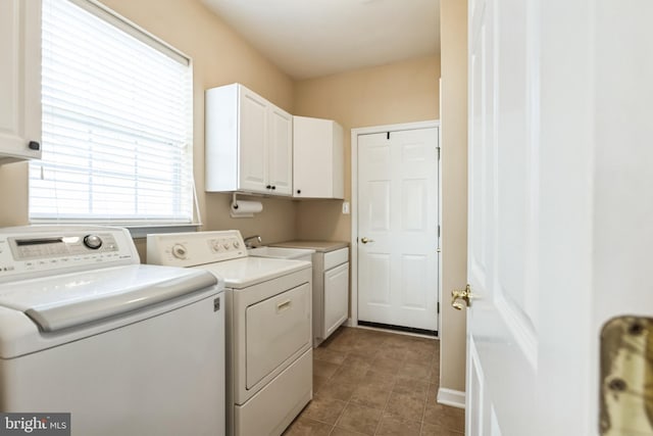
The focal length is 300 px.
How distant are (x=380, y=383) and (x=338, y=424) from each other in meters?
0.53

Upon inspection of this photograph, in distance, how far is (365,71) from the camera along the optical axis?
126 inches

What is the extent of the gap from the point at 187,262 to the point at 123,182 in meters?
0.60

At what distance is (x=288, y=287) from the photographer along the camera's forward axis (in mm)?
1673

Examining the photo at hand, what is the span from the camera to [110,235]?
4.61 ft

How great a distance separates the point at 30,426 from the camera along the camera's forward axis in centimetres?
68

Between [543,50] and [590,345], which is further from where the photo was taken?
[543,50]

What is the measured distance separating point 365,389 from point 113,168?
6.95 ft

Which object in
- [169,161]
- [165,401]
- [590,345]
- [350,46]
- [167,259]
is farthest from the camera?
[350,46]

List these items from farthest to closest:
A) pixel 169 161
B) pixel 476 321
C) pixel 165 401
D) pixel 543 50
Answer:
pixel 169 161 > pixel 165 401 > pixel 476 321 > pixel 543 50

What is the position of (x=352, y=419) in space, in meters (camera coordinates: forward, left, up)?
(1.77, -0.15, -1.19)

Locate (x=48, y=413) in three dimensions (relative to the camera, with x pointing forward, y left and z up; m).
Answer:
(0.71, 0.66, -0.46)

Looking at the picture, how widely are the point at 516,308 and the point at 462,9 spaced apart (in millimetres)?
1993

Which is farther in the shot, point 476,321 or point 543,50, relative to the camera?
point 476,321

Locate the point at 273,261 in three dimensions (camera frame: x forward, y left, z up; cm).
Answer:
(188, 33, -28)

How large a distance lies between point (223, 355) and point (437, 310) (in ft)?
7.54

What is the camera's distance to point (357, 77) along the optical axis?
3.24 m

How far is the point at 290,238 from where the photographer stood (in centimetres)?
341

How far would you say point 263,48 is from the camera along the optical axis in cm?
280

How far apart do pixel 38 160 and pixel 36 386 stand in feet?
3.07

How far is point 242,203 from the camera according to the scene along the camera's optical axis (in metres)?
2.44

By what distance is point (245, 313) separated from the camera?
136 centimetres

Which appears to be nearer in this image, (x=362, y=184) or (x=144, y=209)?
(x=144, y=209)
